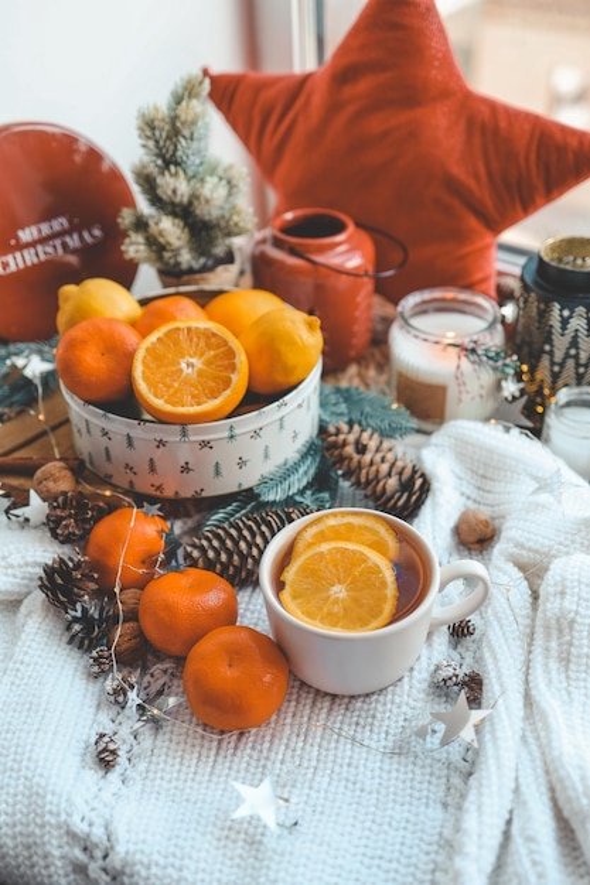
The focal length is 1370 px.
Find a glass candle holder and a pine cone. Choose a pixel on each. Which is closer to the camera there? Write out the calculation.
Glass candle holder: pixel (446, 355), depth ≈ 108.3 cm
Pine cone: pixel (239, 544), depth ≈ 94.3 cm
Compare the depths: 94.3 < 108.3
Closer to the camera: pine cone
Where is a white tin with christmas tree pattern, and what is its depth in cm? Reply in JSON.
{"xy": [194, 446], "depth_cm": 95.4}
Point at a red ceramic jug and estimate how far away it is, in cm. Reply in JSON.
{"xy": [321, 276], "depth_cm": 110.6}
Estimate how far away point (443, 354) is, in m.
1.084
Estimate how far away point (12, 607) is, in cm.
94.2
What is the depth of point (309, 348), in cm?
96.6
